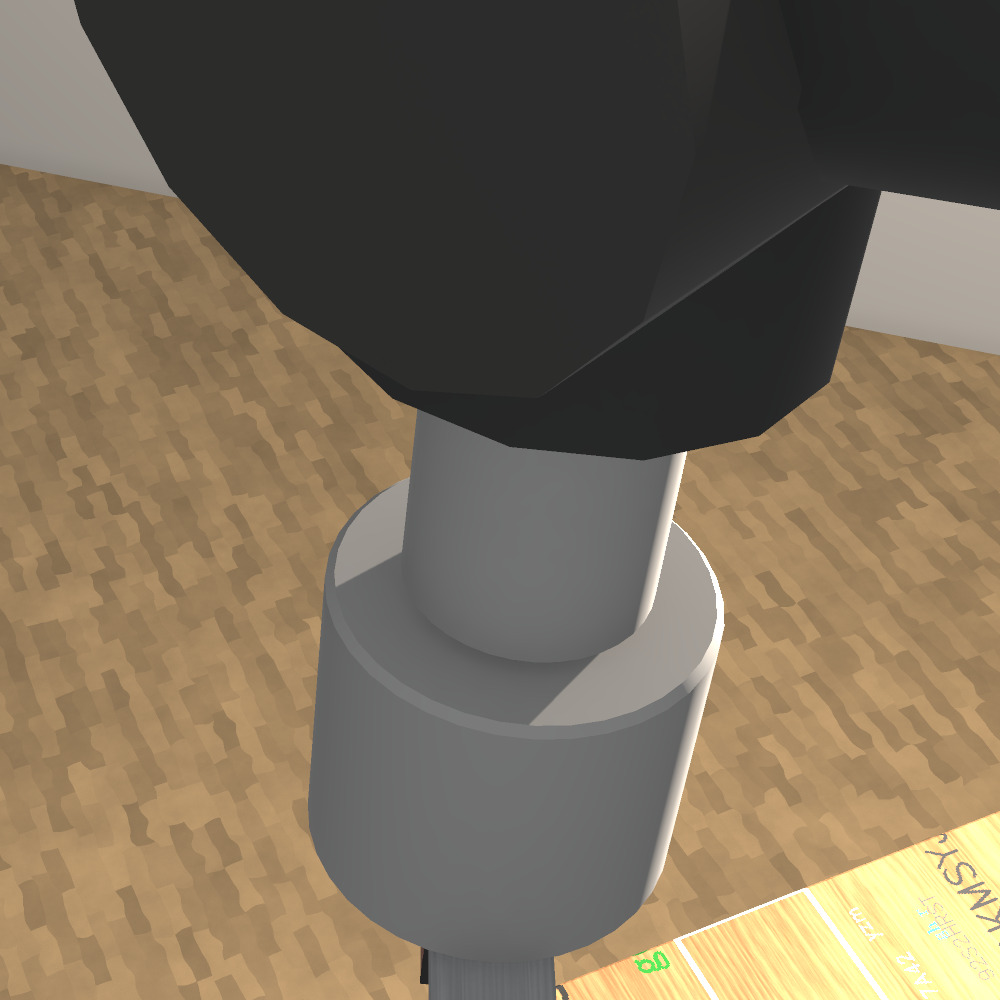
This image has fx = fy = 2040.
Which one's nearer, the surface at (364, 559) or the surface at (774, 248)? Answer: the surface at (774, 248)
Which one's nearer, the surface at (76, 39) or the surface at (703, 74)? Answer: the surface at (703, 74)
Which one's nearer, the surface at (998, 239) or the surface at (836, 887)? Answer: the surface at (836, 887)
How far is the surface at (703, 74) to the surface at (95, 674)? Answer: around 2040mm
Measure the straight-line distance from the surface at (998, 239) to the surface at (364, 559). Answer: around 2260mm
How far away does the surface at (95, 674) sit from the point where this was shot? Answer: around 2173mm
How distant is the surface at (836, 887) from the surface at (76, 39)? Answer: around 2130mm
